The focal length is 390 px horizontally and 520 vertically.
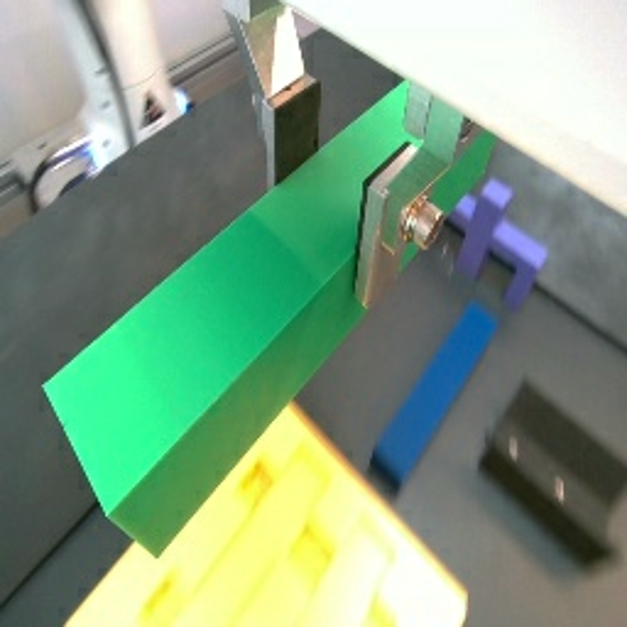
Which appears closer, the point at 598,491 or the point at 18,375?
the point at 18,375

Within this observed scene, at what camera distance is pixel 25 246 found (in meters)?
0.349

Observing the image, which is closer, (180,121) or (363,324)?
(180,121)

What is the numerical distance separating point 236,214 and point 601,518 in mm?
461

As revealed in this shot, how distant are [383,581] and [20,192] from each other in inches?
28.59

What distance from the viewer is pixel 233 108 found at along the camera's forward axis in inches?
18.28

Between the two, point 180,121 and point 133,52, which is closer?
point 180,121

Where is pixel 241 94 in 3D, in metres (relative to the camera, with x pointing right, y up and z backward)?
(-0.080, 0.205, -0.469)

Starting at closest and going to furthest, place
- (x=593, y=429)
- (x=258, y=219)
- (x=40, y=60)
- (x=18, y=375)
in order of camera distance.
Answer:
(x=258, y=219)
(x=18, y=375)
(x=593, y=429)
(x=40, y=60)

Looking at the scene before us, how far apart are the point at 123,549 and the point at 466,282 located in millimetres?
479

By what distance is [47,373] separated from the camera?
359 mm

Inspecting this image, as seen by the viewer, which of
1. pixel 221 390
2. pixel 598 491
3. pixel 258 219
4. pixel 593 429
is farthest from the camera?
pixel 593 429

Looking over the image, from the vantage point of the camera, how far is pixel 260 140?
1.599 ft

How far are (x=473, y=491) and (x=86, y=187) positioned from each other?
1.500ft

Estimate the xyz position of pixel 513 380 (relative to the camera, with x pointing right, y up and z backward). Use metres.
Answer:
(0.250, -0.059, -0.460)

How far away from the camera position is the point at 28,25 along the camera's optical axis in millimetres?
670

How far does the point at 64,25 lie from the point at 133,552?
442mm

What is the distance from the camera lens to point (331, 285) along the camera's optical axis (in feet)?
0.457

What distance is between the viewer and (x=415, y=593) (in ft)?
1.009

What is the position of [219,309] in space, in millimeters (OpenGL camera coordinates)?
(-29, 2, -129)

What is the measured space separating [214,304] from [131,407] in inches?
1.40

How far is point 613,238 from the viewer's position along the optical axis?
0.477 meters

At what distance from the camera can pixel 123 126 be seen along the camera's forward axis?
50.1 centimetres
